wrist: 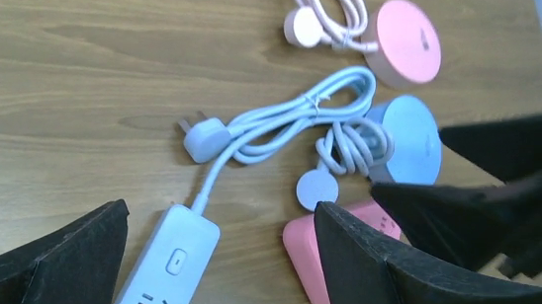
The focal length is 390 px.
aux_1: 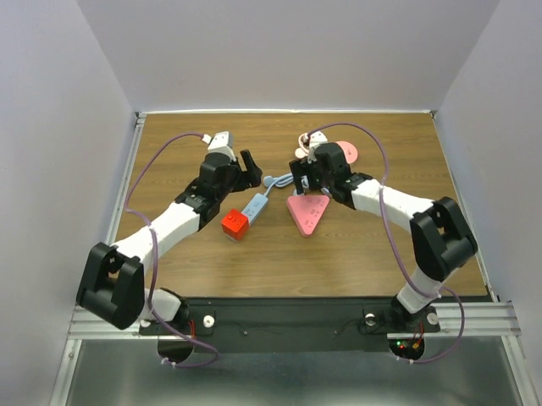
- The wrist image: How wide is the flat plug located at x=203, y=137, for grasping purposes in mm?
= 36
